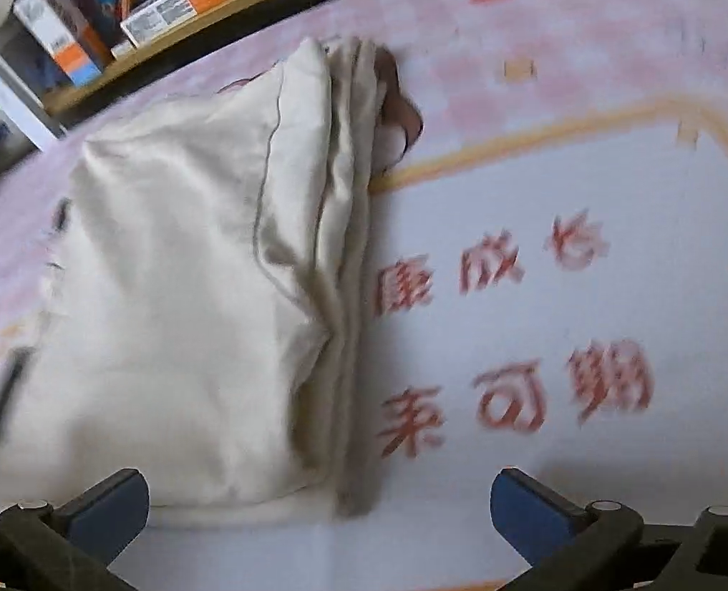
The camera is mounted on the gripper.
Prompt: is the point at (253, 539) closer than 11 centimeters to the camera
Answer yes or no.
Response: no

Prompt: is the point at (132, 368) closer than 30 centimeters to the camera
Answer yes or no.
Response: yes

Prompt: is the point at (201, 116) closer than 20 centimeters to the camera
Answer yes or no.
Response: no

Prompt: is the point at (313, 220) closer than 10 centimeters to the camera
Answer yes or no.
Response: no

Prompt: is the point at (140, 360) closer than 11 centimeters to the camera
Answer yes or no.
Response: no

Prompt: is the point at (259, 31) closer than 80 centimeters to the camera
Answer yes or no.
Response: yes

